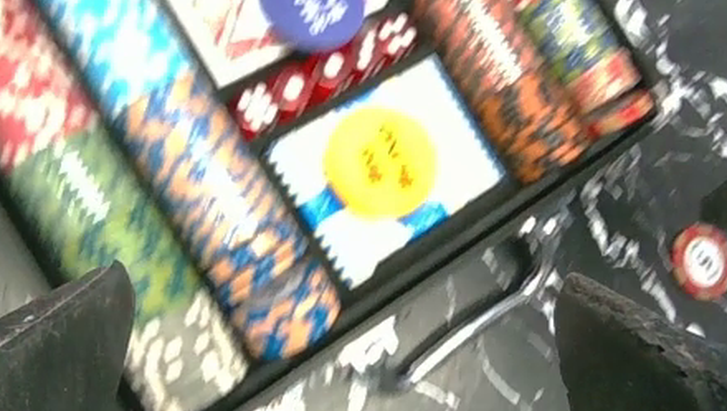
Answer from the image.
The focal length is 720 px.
Depth order question: does the spot at pixel (10, 71) come after the spot at pixel (600, 103) going away from the camera? (Y/N)

N.

closer to camera: the spot at pixel (27, 392) or the spot at pixel (199, 236)? Reply in plain English.

Pretty sure it's the spot at pixel (27, 392).

Depth reading at the spot at pixel (717, 218)? Measure in cm. Reply in plain English.

Roughly 30.8 centimetres.

How long would a straight line from the spot at pixel (10, 71) to the spot at pixel (199, 236) be? Measure in cm. Reply in plain English.

Looks like 8.9 centimetres.

how far away is the spot at pixel (70, 131) from the camera in this shot
Measure in cm. Reply in plain English.

Roughly 25.5 centimetres from the viewpoint.

